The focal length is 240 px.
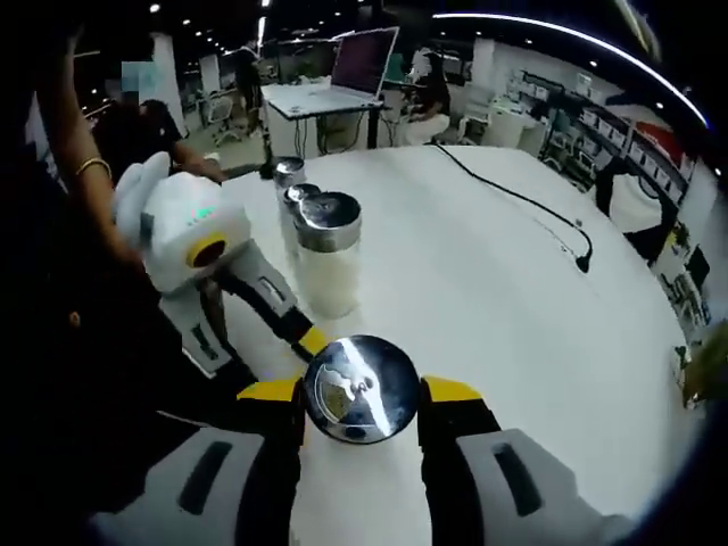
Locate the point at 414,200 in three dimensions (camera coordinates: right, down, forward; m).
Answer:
(0.098, -0.131, 0.416)

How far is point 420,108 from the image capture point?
162.8cm

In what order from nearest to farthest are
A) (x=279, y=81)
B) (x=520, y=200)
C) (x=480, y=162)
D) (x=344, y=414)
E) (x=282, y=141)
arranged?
(x=344, y=414), (x=520, y=200), (x=480, y=162), (x=282, y=141), (x=279, y=81)

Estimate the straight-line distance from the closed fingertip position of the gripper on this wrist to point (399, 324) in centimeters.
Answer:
13.0

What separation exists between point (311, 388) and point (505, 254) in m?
0.362

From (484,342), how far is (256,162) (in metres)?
2.625

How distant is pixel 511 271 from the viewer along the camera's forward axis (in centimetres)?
31.4

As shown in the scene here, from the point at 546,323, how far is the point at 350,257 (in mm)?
284

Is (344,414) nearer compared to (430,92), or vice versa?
(344,414)

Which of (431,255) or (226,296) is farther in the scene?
(431,255)

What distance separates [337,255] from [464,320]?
17.3cm

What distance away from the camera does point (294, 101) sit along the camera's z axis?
1.879ft

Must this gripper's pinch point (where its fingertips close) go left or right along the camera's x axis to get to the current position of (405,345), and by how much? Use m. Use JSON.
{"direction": "right", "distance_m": 0.035}

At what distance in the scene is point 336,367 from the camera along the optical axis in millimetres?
106

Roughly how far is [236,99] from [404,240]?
3.710 meters

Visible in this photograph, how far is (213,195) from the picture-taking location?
107 mm

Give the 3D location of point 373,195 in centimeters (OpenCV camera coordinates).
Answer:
(2.3, -14.1, 42.1)

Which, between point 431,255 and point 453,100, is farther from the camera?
point 453,100

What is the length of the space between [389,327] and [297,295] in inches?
4.41

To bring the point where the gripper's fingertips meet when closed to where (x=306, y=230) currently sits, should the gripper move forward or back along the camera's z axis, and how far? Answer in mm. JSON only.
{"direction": "forward", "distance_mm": 40}

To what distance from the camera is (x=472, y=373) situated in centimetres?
21.6

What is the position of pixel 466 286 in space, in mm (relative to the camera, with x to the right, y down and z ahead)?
(139, 18, 292)

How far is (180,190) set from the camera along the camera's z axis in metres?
0.096

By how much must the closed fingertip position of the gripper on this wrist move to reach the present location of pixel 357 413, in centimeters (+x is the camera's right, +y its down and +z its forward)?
(-1.3, 0.6, -3.6)

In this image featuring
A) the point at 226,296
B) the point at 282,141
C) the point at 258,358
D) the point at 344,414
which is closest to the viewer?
the point at 344,414

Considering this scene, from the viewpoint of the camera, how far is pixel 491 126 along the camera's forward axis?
2379 mm

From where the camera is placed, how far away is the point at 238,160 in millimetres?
2239
